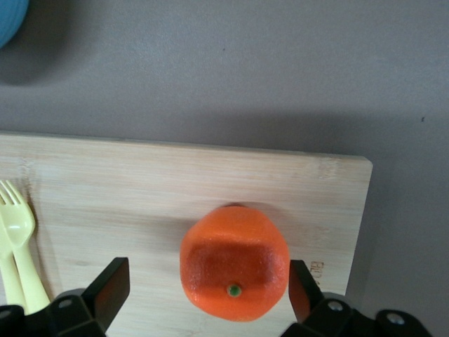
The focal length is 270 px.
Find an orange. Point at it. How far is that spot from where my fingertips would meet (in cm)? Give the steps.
Where the fingertips would meet: pixel (209, 274), depth ≈ 16.4 cm
Orange: pixel (235, 263), depth ≈ 16.1 cm
Forward = object depth - fingertip depth = 16.1 - 16.4 = -0.3 cm
Right of the fingertips ≈ 1.5 cm
Down from the fingertips ≈ -0.8 cm
Straight-line distance = sqrt(forward^2 + right^2 + down^2) = sqrt((-0.3)^2 + 1.5^2 + (-0.8)^2) = 1.7 cm
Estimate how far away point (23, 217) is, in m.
0.22
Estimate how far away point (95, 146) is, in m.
0.20
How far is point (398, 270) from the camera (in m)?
0.23
